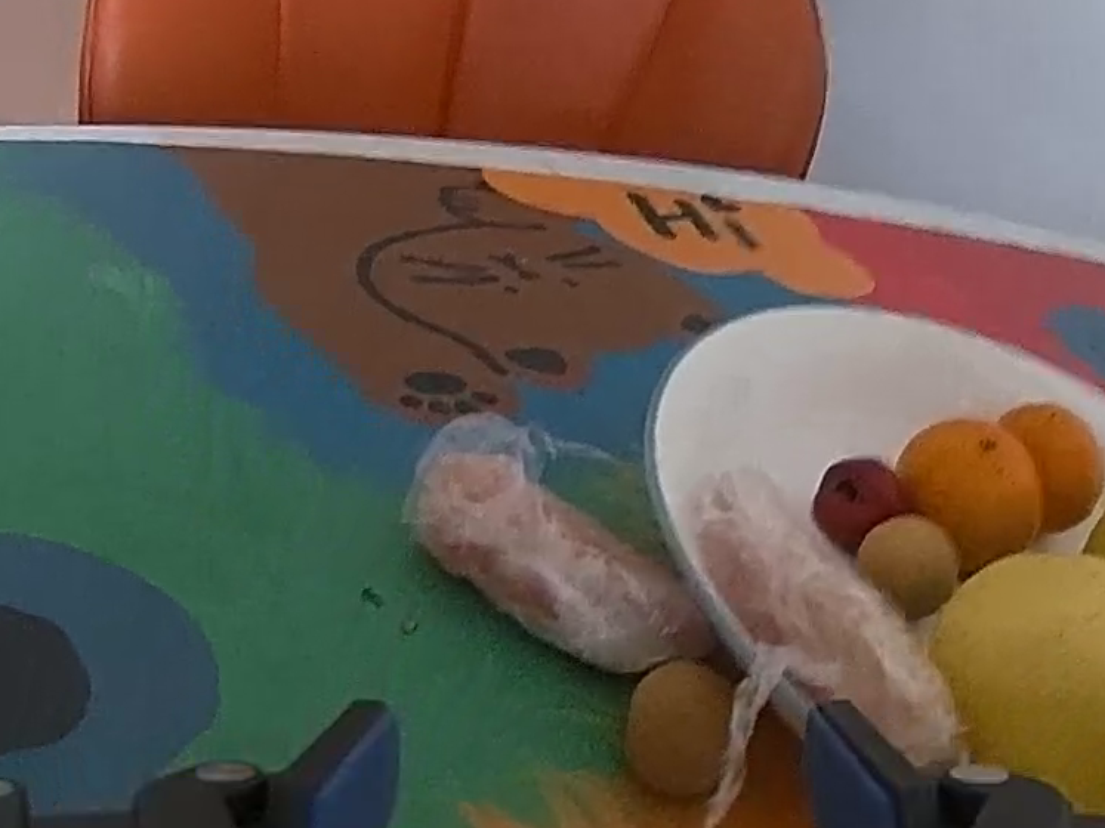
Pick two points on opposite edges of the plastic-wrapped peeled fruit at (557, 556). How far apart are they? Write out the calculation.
Actual size ≈ 3.0 cm
Edge pixels: (503, 611), (595, 519)
Apparent size = √((595 - 503)² + (611 - 519)²) = 130 px
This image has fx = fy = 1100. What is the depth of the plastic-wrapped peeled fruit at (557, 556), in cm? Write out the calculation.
Distance from the camera = focal length · actual size / apparent size = 1100 · 3.0 / 130 = 25.4 cm
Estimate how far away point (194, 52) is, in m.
0.567
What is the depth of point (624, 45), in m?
0.696
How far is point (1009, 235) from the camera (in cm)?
56.7
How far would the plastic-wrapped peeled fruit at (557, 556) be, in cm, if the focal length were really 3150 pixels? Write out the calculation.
Distance from the camera = focal length · actual size / apparent size = 3150 · 3.0 / 130 = 72.7 cm
